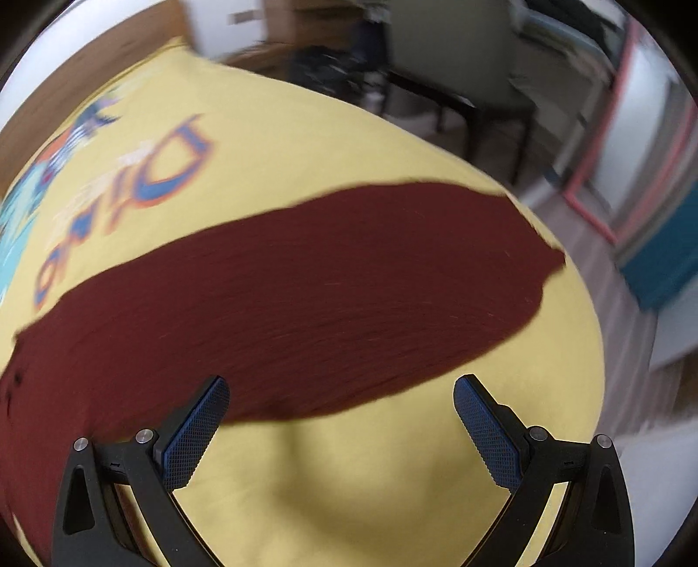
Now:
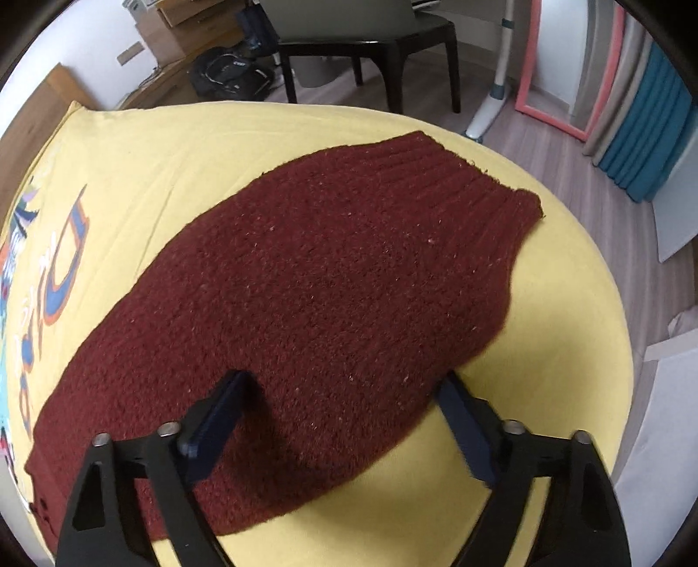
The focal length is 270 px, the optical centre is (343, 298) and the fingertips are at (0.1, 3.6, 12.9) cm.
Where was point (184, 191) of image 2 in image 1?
[338, 162]
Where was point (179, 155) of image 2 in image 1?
[328, 132]
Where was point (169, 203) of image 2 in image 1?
[323, 166]
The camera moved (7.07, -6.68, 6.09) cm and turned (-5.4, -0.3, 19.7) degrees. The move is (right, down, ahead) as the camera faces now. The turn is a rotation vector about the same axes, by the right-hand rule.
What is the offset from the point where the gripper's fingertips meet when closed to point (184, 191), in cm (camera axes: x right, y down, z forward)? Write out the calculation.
Match in image 1: (338, 162)
Lens distortion: too large to triangulate
Estimated depth ≈ 17.4 cm
Right of the camera ≈ -12.5 cm
Down from the camera ≈ -8.5 cm
From the fingertips = (right, down, depth) - fingertips = (-12.5, -8.5, 17.4) - (0.1, 3.6, 12.9) = (-12.6, -12.1, 4.5) cm
Would closing now pinch that exact spot? no
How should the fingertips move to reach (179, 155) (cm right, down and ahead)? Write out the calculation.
Match in image 1: (328, 132)
Lens distortion: too large to triangulate
Estimated depth ≈ 19.8 cm
Right of the camera ≈ -15.8 cm
Down from the camera ≈ -13.8 cm
From the fingertips = (right, down, depth) - fingertips = (-15.8, -13.8, 19.8) - (0.1, 3.6, 12.9) = (-15.9, -17.4, 6.9) cm
Would closing now pinch that exact spot? no
